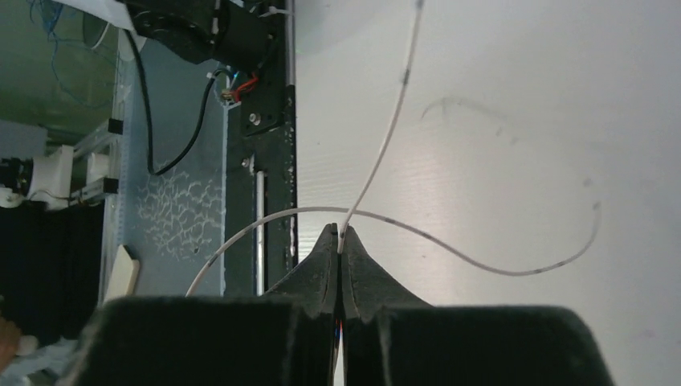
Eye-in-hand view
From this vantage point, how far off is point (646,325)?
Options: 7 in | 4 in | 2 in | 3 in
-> 7 in
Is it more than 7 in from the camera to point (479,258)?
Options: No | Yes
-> Yes
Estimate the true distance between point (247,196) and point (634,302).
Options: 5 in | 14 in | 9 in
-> 14 in
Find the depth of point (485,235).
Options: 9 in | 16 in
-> 9 in
